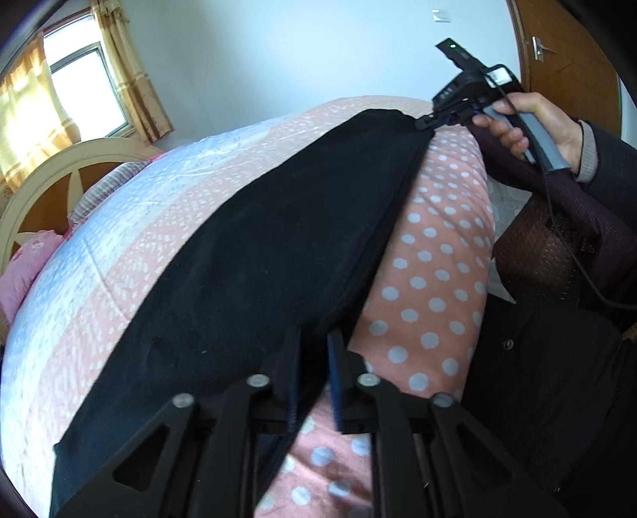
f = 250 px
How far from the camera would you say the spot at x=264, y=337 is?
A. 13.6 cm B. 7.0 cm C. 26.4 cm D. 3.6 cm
A.
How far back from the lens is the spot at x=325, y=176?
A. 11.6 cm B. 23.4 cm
B.
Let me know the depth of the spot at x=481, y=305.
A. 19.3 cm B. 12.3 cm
B.
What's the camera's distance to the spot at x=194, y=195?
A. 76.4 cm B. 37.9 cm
B.
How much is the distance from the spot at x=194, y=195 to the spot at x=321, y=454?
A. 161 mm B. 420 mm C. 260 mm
B.
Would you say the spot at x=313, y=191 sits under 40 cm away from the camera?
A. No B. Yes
B.
